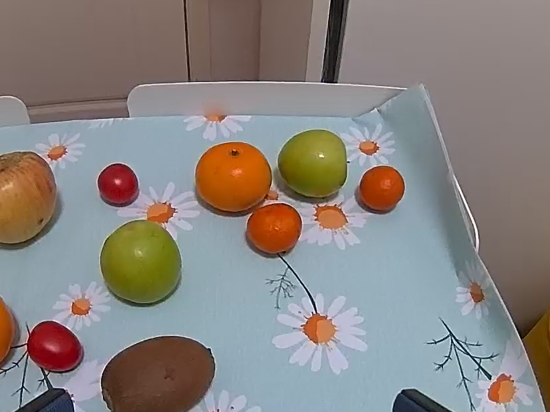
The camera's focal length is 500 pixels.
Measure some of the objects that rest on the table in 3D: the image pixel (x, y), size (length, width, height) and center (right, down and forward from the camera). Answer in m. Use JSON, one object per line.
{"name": "red cherry tomato", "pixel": [52, 346], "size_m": [0.034, 0.027, 0.026], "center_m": [-0.137, 0.090, 0.283]}
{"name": "green fruit", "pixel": [140, 261], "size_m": [0.049, 0.041, 0.046], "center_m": [-0.087, 0.042, 0.321]}
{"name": "orange fruit", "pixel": [277, 228], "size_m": [0.035, 0.026, 0.030], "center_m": [-0.001, 0.020, 0.361]}
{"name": "orange fruit", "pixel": [232, 176], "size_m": [0.051, 0.047, 0.042], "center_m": [-0.032, -0.018, 0.387]}
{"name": "green fruit", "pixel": [313, 163], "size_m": [0.052, 0.038, 0.047], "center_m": [0.029, -0.029, 0.400]}
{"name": "orange fruit", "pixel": [381, 187], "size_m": [0.036, 0.025, 0.030], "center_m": [0.085, -0.012, 0.401]}
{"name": "red cherry tomato", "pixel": [117, 183], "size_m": [0.031, 0.024, 0.023], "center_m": [-0.125, -0.015, 0.388]}

